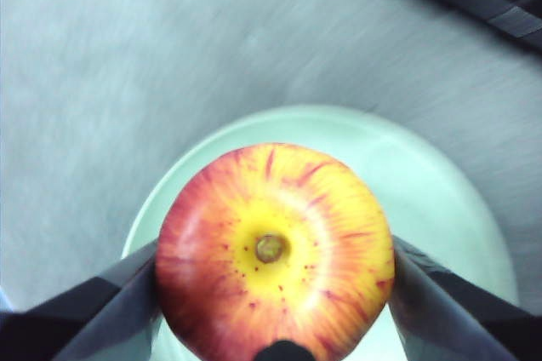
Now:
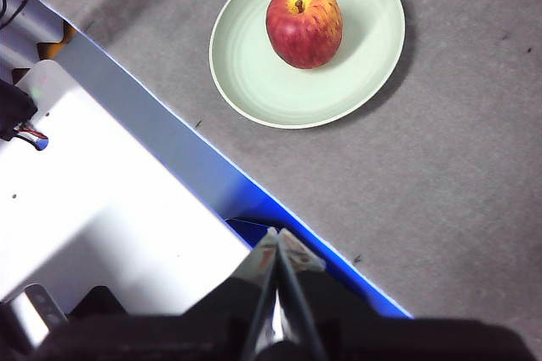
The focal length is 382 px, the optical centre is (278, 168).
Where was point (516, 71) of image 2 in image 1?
out of view
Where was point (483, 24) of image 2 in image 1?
out of view
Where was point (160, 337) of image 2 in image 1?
on the gripper
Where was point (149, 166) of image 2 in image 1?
out of view
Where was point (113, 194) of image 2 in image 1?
out of view
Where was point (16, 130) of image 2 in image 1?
out of view
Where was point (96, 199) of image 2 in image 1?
out of view
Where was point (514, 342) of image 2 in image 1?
on the gripper
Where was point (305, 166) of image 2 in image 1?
out of view
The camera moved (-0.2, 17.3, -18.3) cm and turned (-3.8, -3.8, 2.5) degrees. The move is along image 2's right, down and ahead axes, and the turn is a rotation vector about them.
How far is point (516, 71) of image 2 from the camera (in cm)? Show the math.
Same point in image 1: out of view, so can't triangulate
Depth by eye ≈ 35.2 cm
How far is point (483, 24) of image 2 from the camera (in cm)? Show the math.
Same point in image 1: out of view, so can't triangulate
Depth by eye ≈ 37.2 cm
